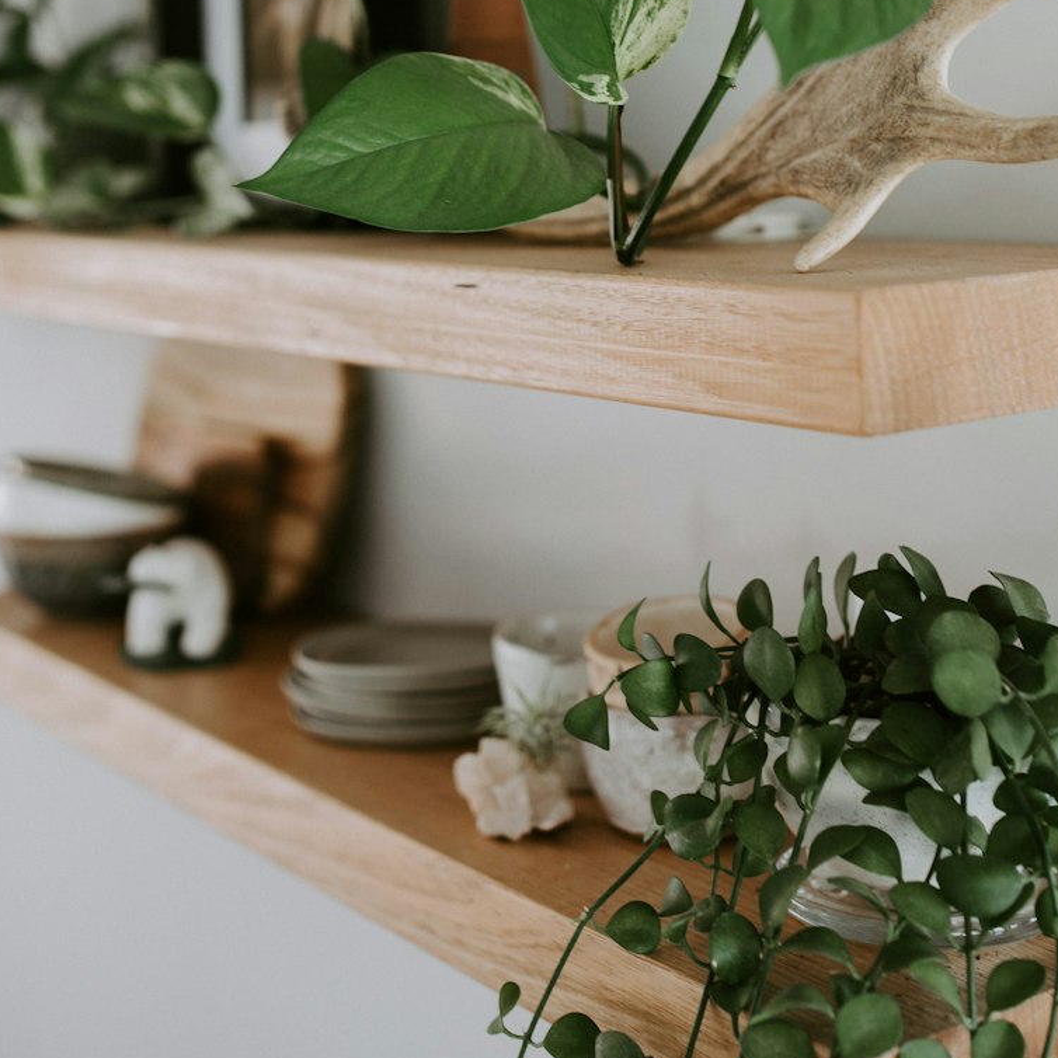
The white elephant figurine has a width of eight centimetres.
